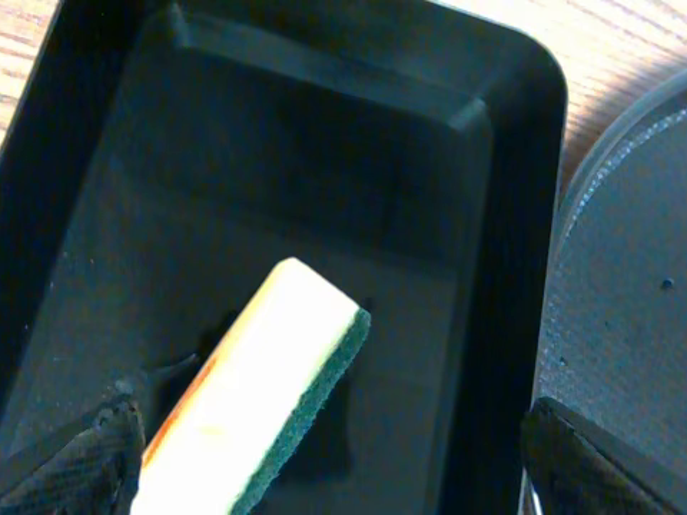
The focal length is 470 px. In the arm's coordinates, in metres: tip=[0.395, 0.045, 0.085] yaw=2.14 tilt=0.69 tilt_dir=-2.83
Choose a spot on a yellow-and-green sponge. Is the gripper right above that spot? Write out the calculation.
Yellow-and-green sponge: pixel (252, 401)
Where the gripper would land: (302, 403)
Gap right in the picture ≈ -0.014 m
Gap up in the picture ≈ 0.001 m
Picture right, in the arm's axes = (cos(yaw), sin(yaw)) = (cos(2.14), sin(2.14)) = (-0.539, 0.842)
Picture up, in the arm's axes = (-sin(yaw), cos(yaw)) = (-0.842, -0.539)
Move = gap right × picture right + gap up × picture up = -0.014 × (-0.539, 0.842) + 0.001 × (-0.842, -0.539) = (0.007, -0.012) m
Target = tip + move = (0.395, 0.045) + (0.007, -0.012) = (0.402, 0.033) m
Length of the move = √(0.007² + (-0.012)²) = 0.014 m
Lined up (within 0.02 m)? 0.014 < 0.02, so yes
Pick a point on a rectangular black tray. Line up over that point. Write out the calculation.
Rectangular black tray: pixel (503, 172)
Where the gripper would land: (302, 403)
Gap right in the picture ≈ 0.097 m
Gap up in the picture ≈ 0.097 m
Picture right, in the arm's axes = (cos(yaw), sin(yaw)) = (cos(2.14), sin(2.14)) = (-0.539, 0.842)
Picture up, in the arm's axes = (-sin(yaw), cos(yaw)) = (-0.842, -0.539)
Move = gap right × picture right + gap up × picture up = 0.097 × (-0.539, 0.842) + 0.097 × (-0.842, -0.539) = (-0.134, 0.029) m
Target = tip + move = (0.395, 0.045) + (-0.134, 0.029) = (0.261, 0.074) m
Length of the move = √((-0.134)² + 0.029²) = 0.137 m
Already lined up (within 0.02 m)? 0.137 ≥ 0.02, so no
